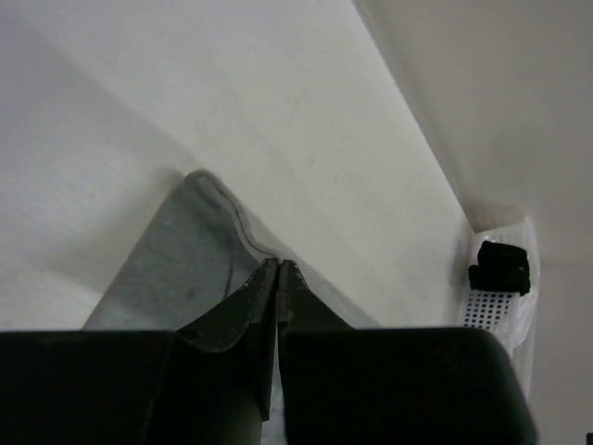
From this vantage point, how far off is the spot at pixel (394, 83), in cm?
Roughly 50.1 centimetres.
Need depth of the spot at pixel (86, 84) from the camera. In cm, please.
I'd estimate 21.0 centimetres.
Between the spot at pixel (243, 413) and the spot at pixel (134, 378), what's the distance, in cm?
The distance is about 4.1 centimetres.
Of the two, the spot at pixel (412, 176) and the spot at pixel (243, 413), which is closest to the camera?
The spot at pixel (243, 413), I think.
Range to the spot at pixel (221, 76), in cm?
Roughly 28.2 centimetres.
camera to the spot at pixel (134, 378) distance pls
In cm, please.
Somewhere near 3.1 centimetres.
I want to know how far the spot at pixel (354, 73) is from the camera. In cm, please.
Roughly 42.5 centimetres.
